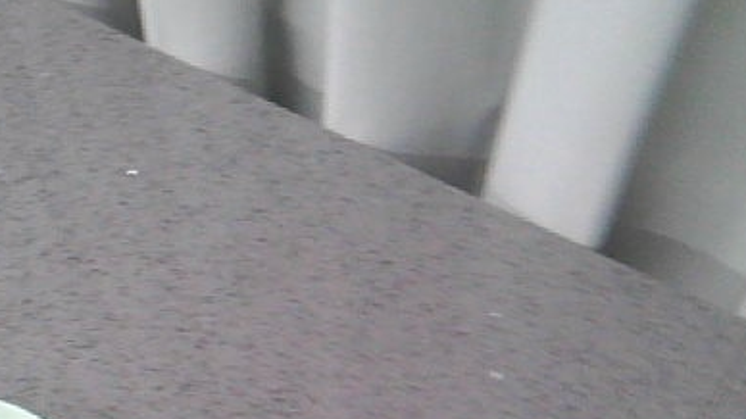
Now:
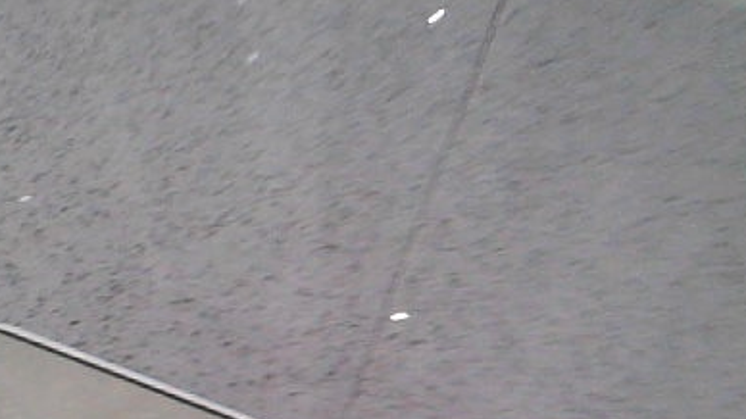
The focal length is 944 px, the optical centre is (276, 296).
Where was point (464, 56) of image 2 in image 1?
[694, 417]
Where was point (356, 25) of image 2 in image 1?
[596, 362]
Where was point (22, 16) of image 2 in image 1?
[303, 291]
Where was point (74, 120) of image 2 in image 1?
[334, 403]
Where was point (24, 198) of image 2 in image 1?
out of view
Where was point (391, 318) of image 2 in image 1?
out of view
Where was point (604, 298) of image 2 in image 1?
out of view
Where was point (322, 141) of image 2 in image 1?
out of view
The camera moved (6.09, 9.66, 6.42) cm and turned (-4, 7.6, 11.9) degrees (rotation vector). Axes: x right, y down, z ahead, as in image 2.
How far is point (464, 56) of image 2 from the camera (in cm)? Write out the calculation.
Same point in image 1: (694, 417)
Lens distortion: small
With the camera's turn undone = (694, 417) rotated by (4, -7.6, -11.9) degrees = (560, 275)
Parallax in y = 275 - 56 = 219 px
Pixels from centre = 275 - 296 = -21 px
Depth = (focal length * move down - pixels from centre * move ahead) / parallax = (944 * 9.66 - (-21) * 6.42) / 219 = (9119.04 - (-134.82)) / 219 = 9253.86 / 219 = 42.3 cm
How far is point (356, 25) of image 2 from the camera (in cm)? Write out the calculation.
Same point in image 1: (596, 362)
Lens distortion: small
With the camera's turn undone = (596, 362) rotated by (4, -7.6, -11.9) degrees = (462, 243)
Parallax in y = 243 - 25 = 218 px
Pixels from centre = 243 - 296 = -53 px
Depth = (focal length * move down - pixels from centre * move ahead) / parallax = (944 * 9.66 - (-53) * 6.42) / 218 = (9119.04 - (-340.26)) / 218 = 9459.3 / 218 = 43.4 cm
